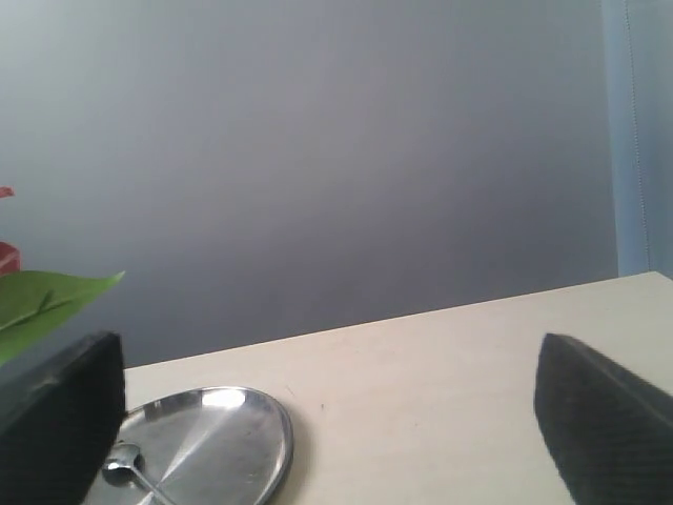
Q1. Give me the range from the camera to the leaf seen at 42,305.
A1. The leaf seen at 42,305 sits about 24.9 centimetres away.

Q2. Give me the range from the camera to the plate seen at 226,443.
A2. The plate seen at 226,443 sits about 51.7 centimetres away.

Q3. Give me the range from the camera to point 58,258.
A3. Point 58,258 sits about 99.2 centimetres away.

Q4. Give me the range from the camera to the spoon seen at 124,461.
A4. The spoon seen at 124,461 sits about 51.0 centimetres away.

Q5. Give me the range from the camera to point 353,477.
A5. Point 353,477 sits about 44.1 centimetres away.

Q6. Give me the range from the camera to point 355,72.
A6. Point 355,72 sits about 88.9 centimetres away.

